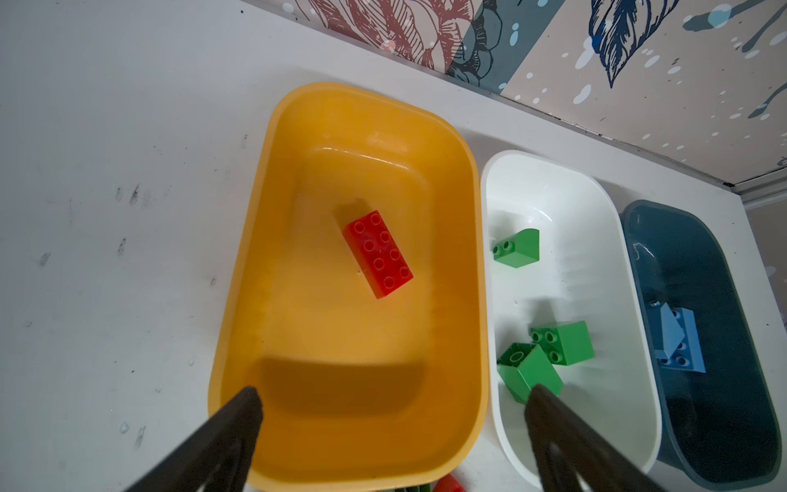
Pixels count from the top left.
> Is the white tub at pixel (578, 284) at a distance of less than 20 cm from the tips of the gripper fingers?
No.
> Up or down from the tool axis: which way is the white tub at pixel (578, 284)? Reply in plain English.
For pointing at the white tub at pixel (578, 284), the required vertical shift in the tool frame is down.
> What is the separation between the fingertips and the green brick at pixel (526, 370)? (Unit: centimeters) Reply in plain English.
The Euclidean distance from the gripper fingertips to the green brick at pixel (526, 370) is 18.5 cm.
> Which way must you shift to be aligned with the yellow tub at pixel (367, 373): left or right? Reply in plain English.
In the photo, the yellow tub at pixel (367, 373) is found to the left of the gripper.
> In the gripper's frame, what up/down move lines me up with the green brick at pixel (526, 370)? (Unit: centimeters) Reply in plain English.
The up/down offset of the green brick at pixel (526, 370) from the tool axis, in the gripper's frame, is 10.7 cm down.
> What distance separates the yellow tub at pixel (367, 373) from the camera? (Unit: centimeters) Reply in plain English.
From the lens, the yellow tub at pixel (367, 373) is about 22.0 cm away.
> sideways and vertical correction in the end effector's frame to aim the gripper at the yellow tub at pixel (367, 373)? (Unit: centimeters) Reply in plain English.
Aligning the claw with the yellow tub at pixel (367, 373) in the gripper's own frame takes 1.8 cm left and 10.0 cm down.
